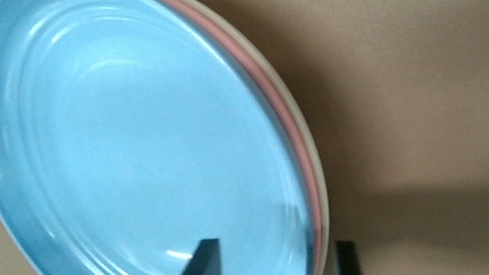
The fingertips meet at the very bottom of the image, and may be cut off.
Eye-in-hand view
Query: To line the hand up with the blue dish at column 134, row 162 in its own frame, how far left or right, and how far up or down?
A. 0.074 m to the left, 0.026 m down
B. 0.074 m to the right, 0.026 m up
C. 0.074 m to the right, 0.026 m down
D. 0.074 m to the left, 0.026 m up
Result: D
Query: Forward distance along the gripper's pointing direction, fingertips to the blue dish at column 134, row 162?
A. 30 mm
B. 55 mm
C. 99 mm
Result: B
